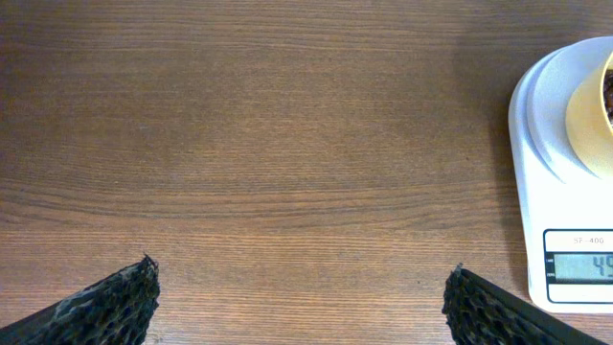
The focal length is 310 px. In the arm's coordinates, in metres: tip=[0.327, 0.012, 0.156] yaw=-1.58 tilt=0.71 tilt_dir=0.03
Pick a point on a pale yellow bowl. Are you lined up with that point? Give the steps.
Pale yellow bowl: at (588, 125)
Going straight down, the gripper lands at: (312, 264)
Offset right in the picture ≈ 0.196 m
Offset up in the picture ≈ 0.099 m
Picture right, in the arm's axes = (cos(yaw), sin(yaw)) = (cos(-1.58), sin(-1.58)) = (-0.009, -1.000)
Picture up, in the arm's axes = (-sin(yaw), cos(yaw)) = (1.000, -0.009)
Move = offset right × picture right + offset up × picture up = 0.196 × (-0.009, -1.000) + 0.099 × (1.000, -0.009) = (0.097, -0.197) m
New position = tip + move = (0.327, 0.012) + (0.097, -0.197) = (0.424, -0.185) m
Distance to move = √(0.097² + (-0.197)²) = 0.220 m
Lined up (within 0.02 m)? 0.220 ≥ 0.02, so no
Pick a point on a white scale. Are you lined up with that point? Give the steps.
White scale: at (565, 195)
Going straight down, the gripper lands at: (312, 264)
Offset right in the picture ≈ 0.200 m
Offset up in the picture ≈ 0.054 m
Picture right, in the arm's axes = (cos(yaw), sin(yaw)) = (cos(-1.58), sin(-1.58)) = (-0.009, -1.000)
Picture up, in the arm's axes = (-sin(yaw), cos(yaw)) = (1.000, -0.009)
Move = offset right × picture right + offset up × picture up = 0.200 × (-0.009, -1.000) + 0.054 × (1.000, -0.009) = (0.052, -0.200) m
New position = tip + move = (0.327, 0.012) + (0.052, -0.200) = (0.379, -0.188) m
Distance to move = √(0.052² + (-0.200)²) = 0.207 m
Lined up (within 0.02 m)? 0.207 ≥ 0.02, so no
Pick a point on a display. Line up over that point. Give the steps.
Display: at (584, 267)
Going straight down, the gripper lands at: (312, 264)
Offset right in the picture ≈ 0.208 m
Offset up in the picture ≈ 0.000 m
Picture right, in the arm's axes = (cos(yaw), sin(yaw)) = (cos(-1.58), sin(-1.58)) = (-0.009, -1.000)
Picture up, in the arm's axes = (-sin(yaw), cos(yaw)) = (1.000, -0.009)
Move = offset right × picture right + offset up × picture up = 0.208 × (-0.009, -1.000) + 0.000 × (1.000, -0.009) = (-0.002, -0.208) m
New position = tip + move = (0.327, 0.012) + (-0.002, -0.208) = (0.325, -0.196) m
Distance to move = √((-0.002)² + (-0.208)²) = 0.208 m
Already lined up (within 0.02 m)? 0.208 ≥ 0.02, so no
